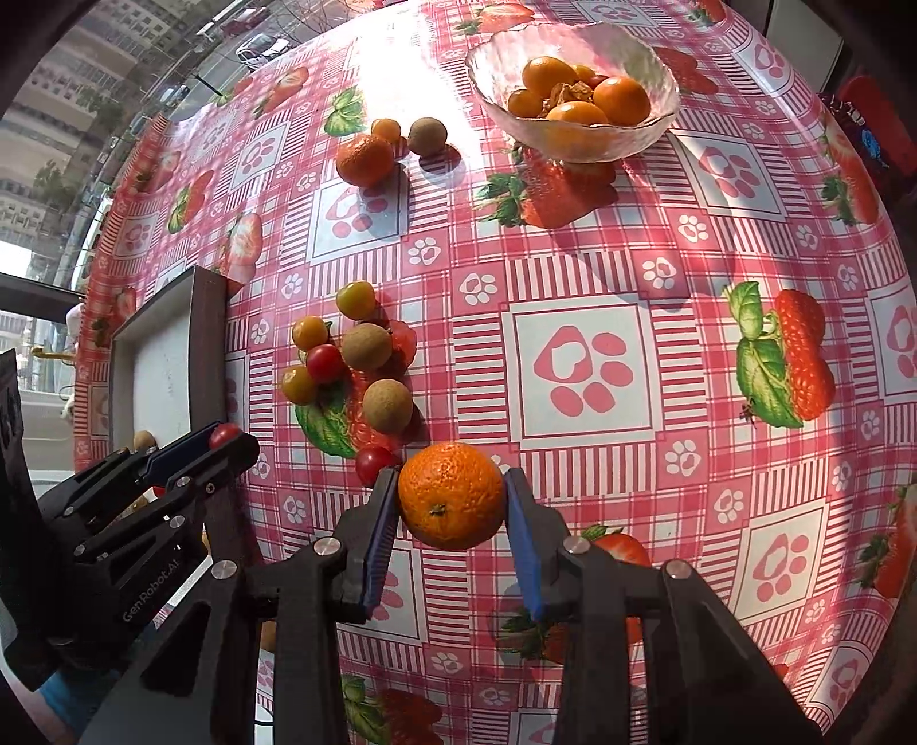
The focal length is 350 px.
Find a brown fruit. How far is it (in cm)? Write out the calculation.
Position in the image: (387, 399)
Opposite edges: (388, 379), (388, 434)
Size in pixels = 434 - 379 = 55 px
Actual size: about 2.6 cm
Distance = focal length * actual size / size in pixels = 350 * 2.6 / 55 = 16.5 cm
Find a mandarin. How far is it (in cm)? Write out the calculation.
Position in the image: (450, 487)
Opposite edges: (399, 501), (504, 491)
Size in pixels = sqrt((504 - 399)^2 + (501 - 491)^2) = 105 px
Actual size: about 3.2 cm
Distance = focal length * actual size / size in pixels = 350 * 3.2 / 105 = 10.7 cm
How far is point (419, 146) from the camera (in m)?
0.180
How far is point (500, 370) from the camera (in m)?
0.170
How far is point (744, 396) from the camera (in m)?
0.132
